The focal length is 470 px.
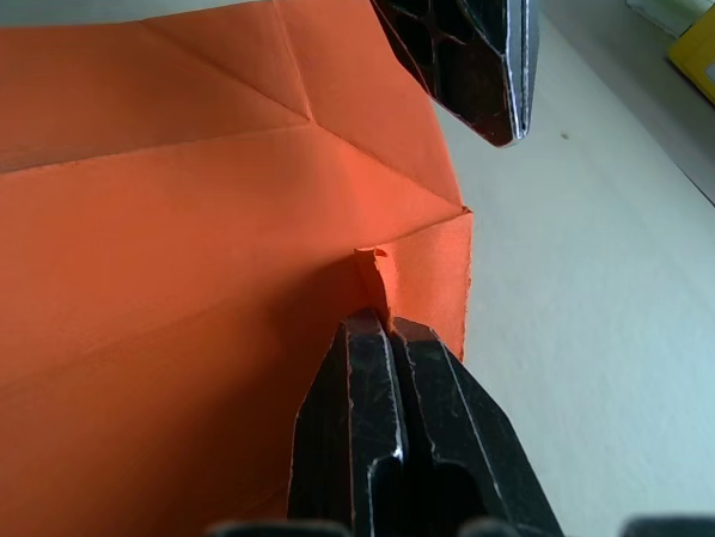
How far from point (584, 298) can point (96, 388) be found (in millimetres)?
130

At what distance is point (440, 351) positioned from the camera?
0.078 meters

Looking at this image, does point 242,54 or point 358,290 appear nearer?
point 358,290

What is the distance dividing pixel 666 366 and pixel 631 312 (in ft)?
0.059

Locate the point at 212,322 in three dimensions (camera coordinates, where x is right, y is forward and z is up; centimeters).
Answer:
(-2.9, 9.3, -1.1)

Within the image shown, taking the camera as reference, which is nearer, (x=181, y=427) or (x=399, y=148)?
(x=181, y=427)

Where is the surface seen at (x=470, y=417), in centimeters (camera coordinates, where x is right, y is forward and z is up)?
(1.6, 6.5, -2.1)

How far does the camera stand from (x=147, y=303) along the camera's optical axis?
90 mm

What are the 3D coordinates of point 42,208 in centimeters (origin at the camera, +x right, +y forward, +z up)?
(-6.2, 8.9, 1.2)

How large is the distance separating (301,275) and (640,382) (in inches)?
3.98

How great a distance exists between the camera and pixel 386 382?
0.068 meters

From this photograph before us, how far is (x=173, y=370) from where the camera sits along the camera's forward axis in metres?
0.086

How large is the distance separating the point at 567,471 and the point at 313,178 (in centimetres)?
9.4

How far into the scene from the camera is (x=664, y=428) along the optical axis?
0.127 metres

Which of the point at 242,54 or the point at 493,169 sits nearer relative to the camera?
the point at 242,54

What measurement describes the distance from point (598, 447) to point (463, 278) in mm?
53

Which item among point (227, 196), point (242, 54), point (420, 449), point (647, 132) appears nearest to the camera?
point (420, 449)

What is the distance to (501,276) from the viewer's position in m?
0.133

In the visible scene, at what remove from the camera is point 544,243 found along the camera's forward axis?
14.8 cm

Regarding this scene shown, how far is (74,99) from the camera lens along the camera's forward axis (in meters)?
0.104

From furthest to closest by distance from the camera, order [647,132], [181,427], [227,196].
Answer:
1. [647,132]
2. [227,196]
3. [181,427]

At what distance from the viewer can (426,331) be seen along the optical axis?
8.6 centimetres

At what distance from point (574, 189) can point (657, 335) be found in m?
0.057
